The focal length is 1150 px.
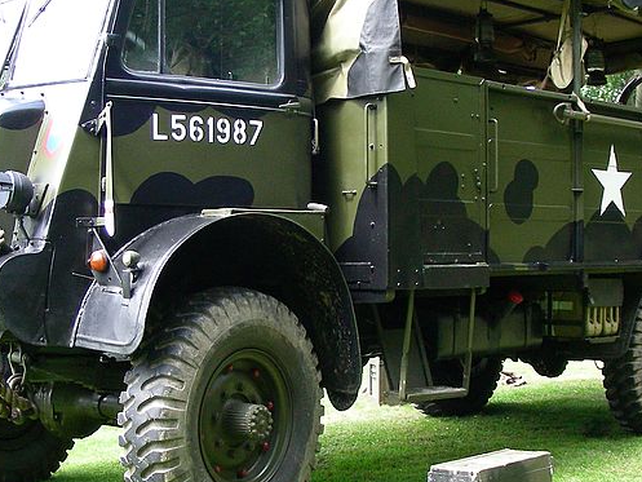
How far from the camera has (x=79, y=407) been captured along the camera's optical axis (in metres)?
5.62

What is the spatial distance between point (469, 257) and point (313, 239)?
52.0 inches

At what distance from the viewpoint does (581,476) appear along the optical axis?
678cm

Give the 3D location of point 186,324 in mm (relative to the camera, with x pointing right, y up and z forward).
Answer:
(-606, -380, 5235)

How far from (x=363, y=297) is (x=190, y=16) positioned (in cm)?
169

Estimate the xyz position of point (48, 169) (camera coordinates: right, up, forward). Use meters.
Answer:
(-1.25, 0.33, 5.37)

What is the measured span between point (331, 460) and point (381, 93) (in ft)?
8.78

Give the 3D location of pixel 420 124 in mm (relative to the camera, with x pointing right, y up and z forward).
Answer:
(542, 634, 6241)

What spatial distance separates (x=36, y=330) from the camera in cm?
521

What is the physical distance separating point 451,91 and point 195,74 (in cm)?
154

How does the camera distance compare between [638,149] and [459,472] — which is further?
[638,149]

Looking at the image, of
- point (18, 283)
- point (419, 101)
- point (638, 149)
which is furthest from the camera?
point (638, 149)

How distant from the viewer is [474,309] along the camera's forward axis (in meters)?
7.01

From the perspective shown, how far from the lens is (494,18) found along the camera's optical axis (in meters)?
8.91

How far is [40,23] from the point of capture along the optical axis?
19.5ft

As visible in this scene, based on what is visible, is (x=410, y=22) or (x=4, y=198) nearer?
(x=4, y=198)

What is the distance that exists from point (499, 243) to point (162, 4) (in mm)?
2477

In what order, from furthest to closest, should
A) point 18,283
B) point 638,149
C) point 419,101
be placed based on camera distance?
point 638,149
point 419,101
point 18,283

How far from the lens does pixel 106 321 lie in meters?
5.15

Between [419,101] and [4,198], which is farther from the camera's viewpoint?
[419,101]

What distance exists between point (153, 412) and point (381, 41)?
2220 mm

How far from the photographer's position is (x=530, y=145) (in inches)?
278

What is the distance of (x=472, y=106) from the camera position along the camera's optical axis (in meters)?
6.59
